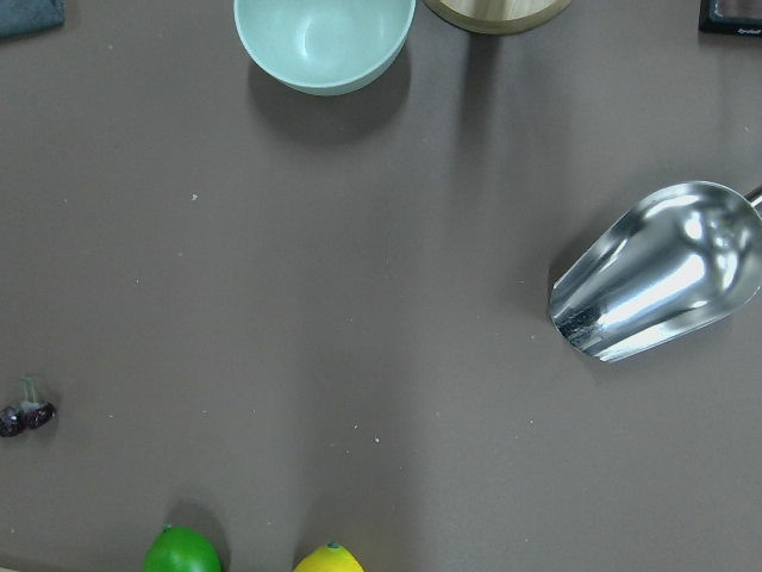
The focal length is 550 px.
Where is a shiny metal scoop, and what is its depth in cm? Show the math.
Location: (675, 267)
Edge pixels: (636, 205), (690, 331)
Span in pixels = sqrt((690 - 636)^2 + (331 - 205)^2) = 137 px
Real span ≈ 9.6 cm
Distance from the camera = focal length * real span / span in pixels = 550 * 9.6 / 137 = 38.5 cm
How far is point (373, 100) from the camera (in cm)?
45.0
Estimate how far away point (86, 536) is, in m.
0.446
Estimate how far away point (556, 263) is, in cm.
42.4
